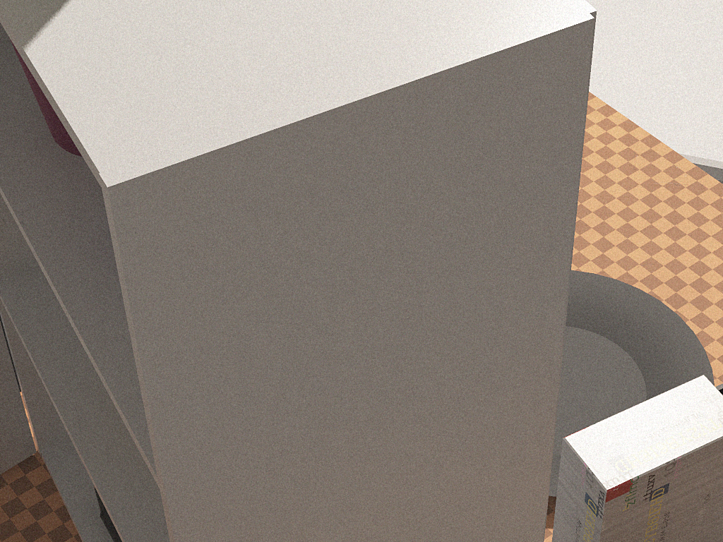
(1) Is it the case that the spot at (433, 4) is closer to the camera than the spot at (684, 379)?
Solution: yes
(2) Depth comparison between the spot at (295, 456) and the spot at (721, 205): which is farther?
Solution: the spot at (721, 205)
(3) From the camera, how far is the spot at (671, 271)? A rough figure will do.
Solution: about 43 in
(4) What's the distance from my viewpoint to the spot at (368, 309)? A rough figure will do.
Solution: about 22 in
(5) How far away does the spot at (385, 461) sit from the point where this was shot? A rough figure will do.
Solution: about 25 in
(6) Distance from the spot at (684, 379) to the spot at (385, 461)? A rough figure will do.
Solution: about 17 in
